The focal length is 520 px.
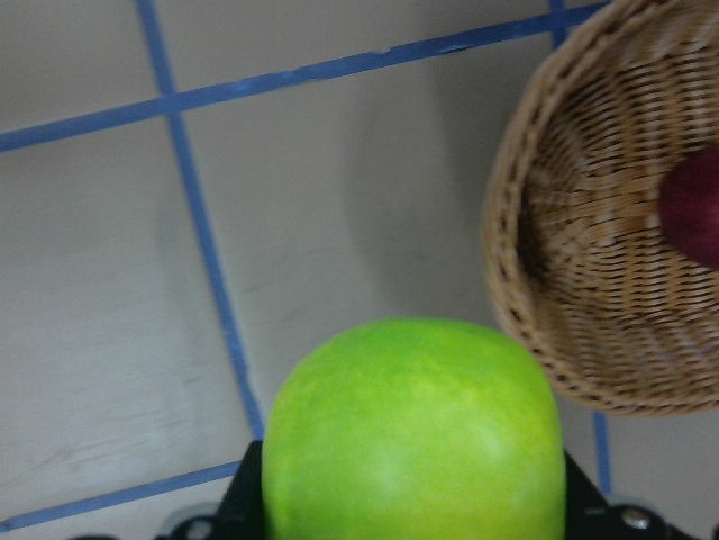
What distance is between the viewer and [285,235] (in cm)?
32.4

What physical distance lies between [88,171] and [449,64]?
221 millimetres

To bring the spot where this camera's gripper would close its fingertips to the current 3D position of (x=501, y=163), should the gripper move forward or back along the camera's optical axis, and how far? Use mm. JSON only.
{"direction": "forward", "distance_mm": 98}

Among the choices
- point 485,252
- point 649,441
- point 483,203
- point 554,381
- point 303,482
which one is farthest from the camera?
point 649,441

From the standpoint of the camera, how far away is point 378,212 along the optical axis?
32.7 cm

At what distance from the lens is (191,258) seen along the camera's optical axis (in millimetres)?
321

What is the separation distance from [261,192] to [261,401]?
0.138 metres

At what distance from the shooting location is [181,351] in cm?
33.4

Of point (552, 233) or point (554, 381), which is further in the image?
point (552, 233)

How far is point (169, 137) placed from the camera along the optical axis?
30.4 centimetres

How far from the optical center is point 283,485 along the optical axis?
0.414ft

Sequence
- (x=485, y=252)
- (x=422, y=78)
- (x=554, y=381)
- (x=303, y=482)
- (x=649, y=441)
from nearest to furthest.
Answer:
1. (x=303, y=482)
2. (x=485, y=252)
3. (x=554, y=381)
4. (x=422, y=78)
5. (x=649, y=441)

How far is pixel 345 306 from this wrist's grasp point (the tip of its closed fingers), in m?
0.184

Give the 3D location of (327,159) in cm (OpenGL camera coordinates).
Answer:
(-2.1, 6.7, -31.6)

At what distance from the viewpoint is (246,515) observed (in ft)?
0.381

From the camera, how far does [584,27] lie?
9.77 inches

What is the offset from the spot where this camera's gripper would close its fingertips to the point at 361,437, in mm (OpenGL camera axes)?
(-12, 18, 37)

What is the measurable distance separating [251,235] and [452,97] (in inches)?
5.84

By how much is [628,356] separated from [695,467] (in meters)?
0.152

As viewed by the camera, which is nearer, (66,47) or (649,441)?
(66,47)

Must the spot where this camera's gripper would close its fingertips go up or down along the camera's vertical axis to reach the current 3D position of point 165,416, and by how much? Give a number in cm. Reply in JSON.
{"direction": "down", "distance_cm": 3.9}

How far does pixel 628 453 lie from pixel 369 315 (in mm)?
227

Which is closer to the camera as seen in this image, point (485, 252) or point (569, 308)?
point (485, 252)

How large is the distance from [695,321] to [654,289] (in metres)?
0.036

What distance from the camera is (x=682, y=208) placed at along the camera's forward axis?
30.1 centimetres

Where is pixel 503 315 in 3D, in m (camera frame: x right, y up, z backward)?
(0.075, -0.024, -0.277)

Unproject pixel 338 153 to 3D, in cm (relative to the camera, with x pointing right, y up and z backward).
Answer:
(-1.4, 7.0, -31.6)
